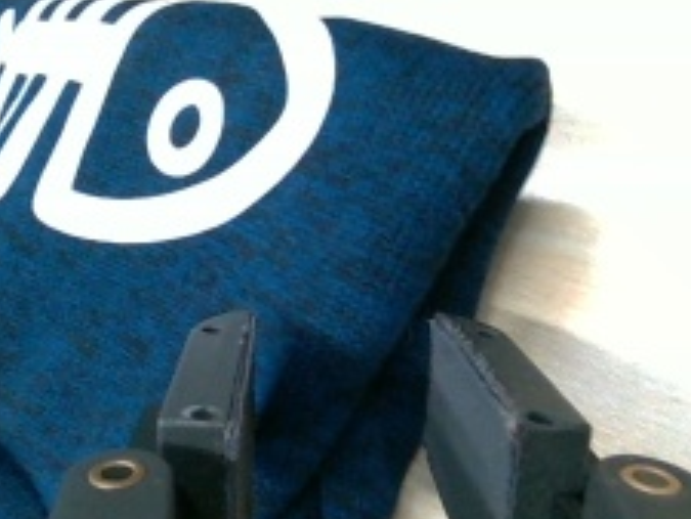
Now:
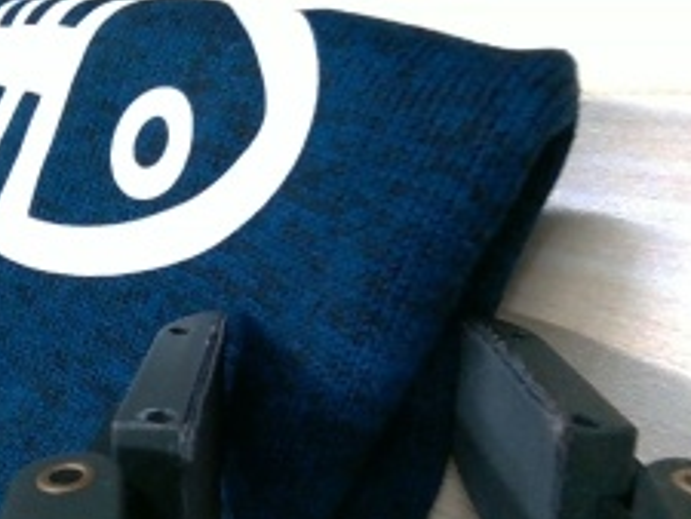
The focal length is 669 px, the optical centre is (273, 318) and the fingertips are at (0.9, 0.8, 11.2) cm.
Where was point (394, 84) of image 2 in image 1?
[399, 81]
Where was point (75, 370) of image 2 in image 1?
[109, 325]
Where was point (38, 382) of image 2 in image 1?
[75, 336]
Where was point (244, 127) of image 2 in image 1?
[268, 114]
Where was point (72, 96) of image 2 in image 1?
[113, 85]
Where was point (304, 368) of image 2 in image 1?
[314, 314]
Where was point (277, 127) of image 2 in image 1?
[297, 114]
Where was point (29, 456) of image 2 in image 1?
[67, 400]
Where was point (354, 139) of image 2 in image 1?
[363, 125]
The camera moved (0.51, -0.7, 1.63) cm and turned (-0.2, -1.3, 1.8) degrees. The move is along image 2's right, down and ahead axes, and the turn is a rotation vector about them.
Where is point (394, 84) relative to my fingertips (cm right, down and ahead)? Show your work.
In image 1: (399, 81)
Lens distortion: small, but the point shifts too little to triangulate reliably
Depth ~ 9.5 cm
Right of the camera = (x - centre x) * depth / focal length = (394 - 273) * 9.5 / 669 = 1.7 cm
Down from the camera = (y - centre y) * depth / focal length = (84 - 318) * 9.5 / 669 = -3.3 cm
Offset = (right, down, depth) - fingertips = (1.7, -3.3, 9.5) - (0.9, 0.8, 11.2) = (0.8, -4.1, -1.7) cm
Between the fingers? no
